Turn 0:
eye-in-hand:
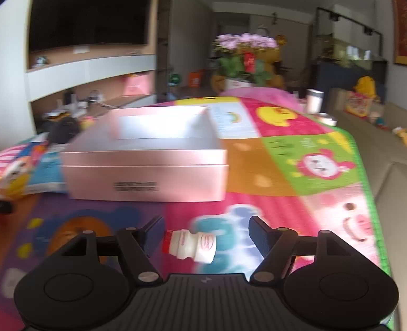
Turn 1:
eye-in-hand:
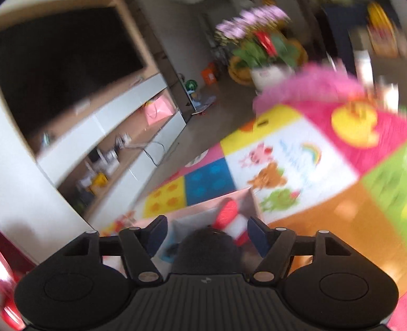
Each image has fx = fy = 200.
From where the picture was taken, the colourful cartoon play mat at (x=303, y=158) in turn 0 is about 361 mm away.
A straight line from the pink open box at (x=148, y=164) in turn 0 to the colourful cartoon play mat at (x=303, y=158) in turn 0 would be 305 mm long.
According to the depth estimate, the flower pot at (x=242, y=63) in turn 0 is 1095 mm from the camera.
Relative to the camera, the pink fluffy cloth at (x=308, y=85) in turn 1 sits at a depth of 494 mm.
